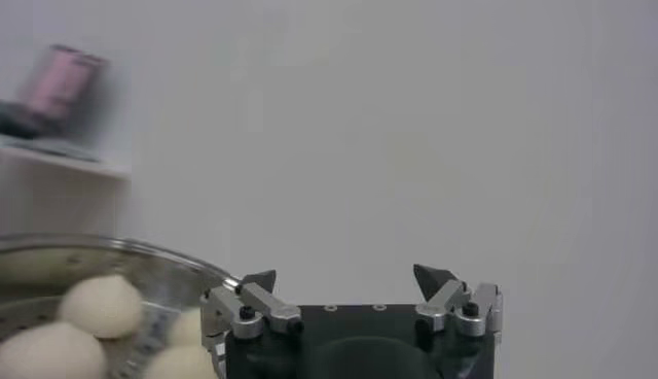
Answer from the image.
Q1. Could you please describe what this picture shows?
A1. A black and silver two-fingered gripper is open in front of a plain pale wall, with a metal pan of round, cream-coloured bun-like items at the lower left and a blurry pink object on a white ledge above it.

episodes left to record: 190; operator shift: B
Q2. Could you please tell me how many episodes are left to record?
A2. There are 190 episodes left to record.

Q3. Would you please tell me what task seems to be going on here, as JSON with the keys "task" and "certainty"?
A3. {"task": "possibly handling bun-like items in a metal pan with a gripper", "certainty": "low"}

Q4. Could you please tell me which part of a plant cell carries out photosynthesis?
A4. The chloroplast

Q5. Kindly provide the distance between the surface at (436, 34) and the baozi located at (100, 303). Tell me briefly.
A5. 25.2 in or so.

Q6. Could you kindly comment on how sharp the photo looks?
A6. The photo is rather soft, with noticeable blur on the pink object at the upper left.

